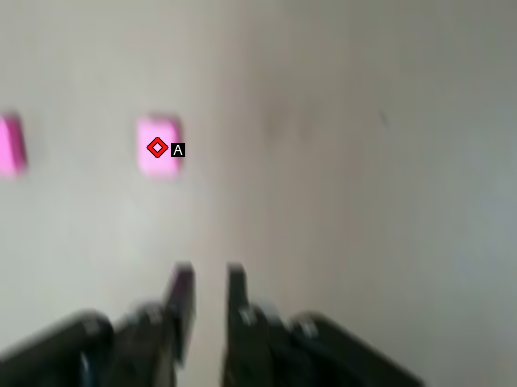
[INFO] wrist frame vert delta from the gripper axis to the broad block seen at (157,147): up by 2.2 inches
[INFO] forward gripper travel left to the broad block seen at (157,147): 3.4 inches
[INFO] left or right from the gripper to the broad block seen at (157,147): left
